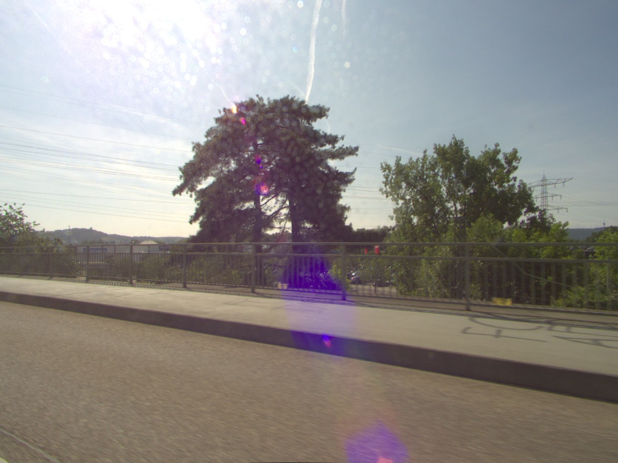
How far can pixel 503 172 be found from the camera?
121 ft

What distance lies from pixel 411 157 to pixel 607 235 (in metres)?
31.9

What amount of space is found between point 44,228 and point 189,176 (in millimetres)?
31091

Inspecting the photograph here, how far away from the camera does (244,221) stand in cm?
1569

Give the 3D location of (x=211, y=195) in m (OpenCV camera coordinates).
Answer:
(-3.63, -1.28, 13.89)

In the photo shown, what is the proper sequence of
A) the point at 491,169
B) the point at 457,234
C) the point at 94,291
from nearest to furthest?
the point at 94,291 < the point at 457,234 < the point at 491,169

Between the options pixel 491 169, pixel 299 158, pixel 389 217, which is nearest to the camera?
pixel 299 158

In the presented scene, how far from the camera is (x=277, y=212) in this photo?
20.7m

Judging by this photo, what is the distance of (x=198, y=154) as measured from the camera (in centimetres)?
1583

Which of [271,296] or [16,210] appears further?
[16,210]

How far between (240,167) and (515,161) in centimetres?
2965

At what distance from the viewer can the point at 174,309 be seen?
22.8ft

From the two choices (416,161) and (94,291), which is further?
(416,161)

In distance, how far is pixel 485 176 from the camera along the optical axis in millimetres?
36848

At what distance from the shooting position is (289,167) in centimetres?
1684

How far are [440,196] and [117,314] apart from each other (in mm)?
43336

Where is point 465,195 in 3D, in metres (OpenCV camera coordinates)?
(15.14, -3.39, 37.73)

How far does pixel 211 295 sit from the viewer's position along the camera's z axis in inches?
350

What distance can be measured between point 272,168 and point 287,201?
172 cm

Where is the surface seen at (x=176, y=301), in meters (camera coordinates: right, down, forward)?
(-2.84, 1.44, 7.94)

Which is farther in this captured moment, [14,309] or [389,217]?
[389,217]

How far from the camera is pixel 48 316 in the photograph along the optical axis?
7489 mm

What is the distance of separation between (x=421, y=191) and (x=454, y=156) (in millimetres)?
5605
